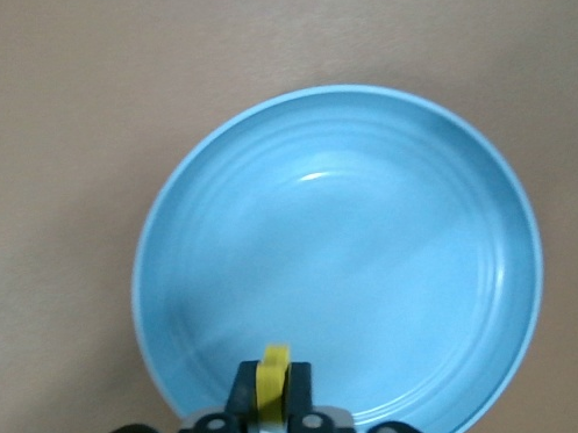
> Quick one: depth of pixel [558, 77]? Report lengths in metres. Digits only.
0.229
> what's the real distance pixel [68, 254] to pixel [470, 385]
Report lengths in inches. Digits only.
8.7
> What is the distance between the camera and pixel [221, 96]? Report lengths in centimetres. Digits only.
22.1
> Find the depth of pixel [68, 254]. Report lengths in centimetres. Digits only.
22.8
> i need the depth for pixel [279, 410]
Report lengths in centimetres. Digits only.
13.8
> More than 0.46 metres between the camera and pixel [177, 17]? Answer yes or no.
no
